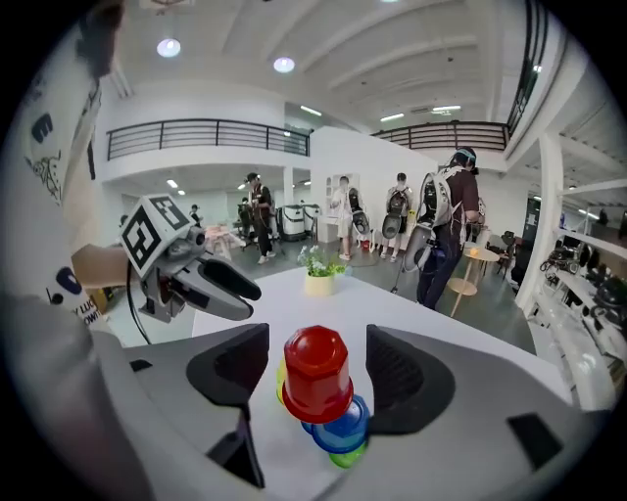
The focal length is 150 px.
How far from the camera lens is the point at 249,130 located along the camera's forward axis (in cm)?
320.0

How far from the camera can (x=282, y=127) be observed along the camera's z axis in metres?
3.800

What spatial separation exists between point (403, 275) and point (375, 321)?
7.375 ft

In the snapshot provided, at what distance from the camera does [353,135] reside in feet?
10.691

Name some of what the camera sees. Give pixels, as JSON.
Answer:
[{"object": "blue cup", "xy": [342, 426]}, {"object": "red cup", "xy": [317, 372]}]

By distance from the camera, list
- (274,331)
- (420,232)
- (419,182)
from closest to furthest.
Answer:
(274,331) → (420,232) → (419,182)

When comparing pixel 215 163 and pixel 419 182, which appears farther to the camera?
pixel 215 163

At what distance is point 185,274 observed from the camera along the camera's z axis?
135 mm

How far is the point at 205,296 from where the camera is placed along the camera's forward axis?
13.9 cm

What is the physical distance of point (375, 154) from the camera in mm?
3009

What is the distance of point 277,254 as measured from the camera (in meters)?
3.260

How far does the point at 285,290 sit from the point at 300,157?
5100 millimetres

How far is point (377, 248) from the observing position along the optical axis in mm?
3574

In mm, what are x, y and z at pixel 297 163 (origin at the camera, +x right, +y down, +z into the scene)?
(-683, -2922, 4461)

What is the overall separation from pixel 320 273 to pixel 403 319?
1.078ft

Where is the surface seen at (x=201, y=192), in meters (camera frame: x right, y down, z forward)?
(-3.901, -2.006, 4.017)

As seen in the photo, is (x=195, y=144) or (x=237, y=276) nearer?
(x=237, y=276)

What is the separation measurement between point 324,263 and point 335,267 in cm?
6.3
